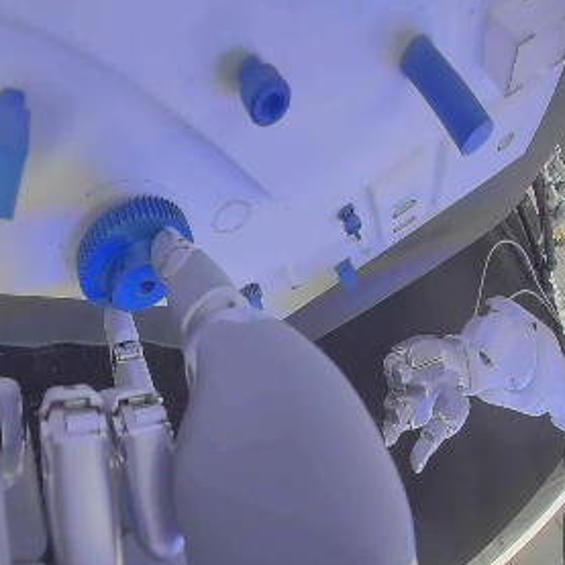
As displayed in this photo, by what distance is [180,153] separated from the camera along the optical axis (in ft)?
0.353

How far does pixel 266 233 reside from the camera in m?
0.198

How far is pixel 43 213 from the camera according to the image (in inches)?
3.30

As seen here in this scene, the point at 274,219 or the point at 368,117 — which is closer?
the point at 368,117

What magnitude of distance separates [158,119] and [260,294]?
18.1 centimetres

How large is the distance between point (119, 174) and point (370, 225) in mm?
231

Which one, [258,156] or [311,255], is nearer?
[258,156]

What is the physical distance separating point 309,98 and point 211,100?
4.0cm

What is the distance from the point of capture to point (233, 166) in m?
0.130

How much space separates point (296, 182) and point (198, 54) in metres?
0.083

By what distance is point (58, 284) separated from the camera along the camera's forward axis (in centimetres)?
11.9

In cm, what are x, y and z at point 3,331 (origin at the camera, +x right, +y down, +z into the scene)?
(-17.8, 1.6, 11.4)

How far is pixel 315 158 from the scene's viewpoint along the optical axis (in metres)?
0.137

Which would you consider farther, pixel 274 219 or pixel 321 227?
pixel 321 227

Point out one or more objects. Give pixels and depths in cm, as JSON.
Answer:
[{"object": "wheel", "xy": [129, 253], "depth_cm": 11.1}]

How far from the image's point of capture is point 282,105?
81 millimetres

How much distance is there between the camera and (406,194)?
0.231 meters

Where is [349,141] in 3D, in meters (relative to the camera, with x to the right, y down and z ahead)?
(0.036, -0.057, 0.138)
